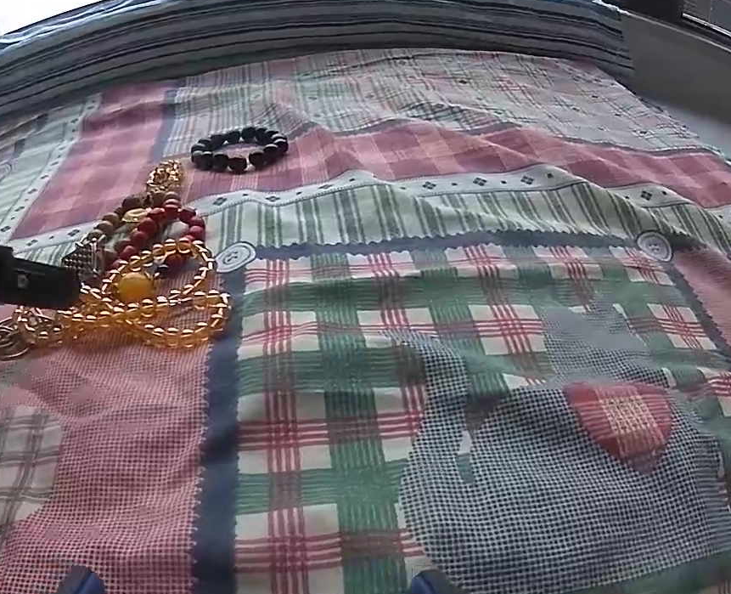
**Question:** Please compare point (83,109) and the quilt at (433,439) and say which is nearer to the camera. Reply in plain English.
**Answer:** The quilt at (433,439) is closest.

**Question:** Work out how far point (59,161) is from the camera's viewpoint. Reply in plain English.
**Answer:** Maybe 42.7 centimeters.

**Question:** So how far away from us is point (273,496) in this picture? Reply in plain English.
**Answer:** It's 15.8 centimeters away.

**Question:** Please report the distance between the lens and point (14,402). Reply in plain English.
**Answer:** I'd estimate 19.1 centimeters.

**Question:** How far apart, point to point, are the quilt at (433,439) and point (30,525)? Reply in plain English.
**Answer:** approx 14.8 centimeters

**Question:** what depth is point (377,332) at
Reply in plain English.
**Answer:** The camera is 21.8 centimeters from point (377,332).

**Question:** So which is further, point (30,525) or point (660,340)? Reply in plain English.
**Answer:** Point (660,340) is deeper.

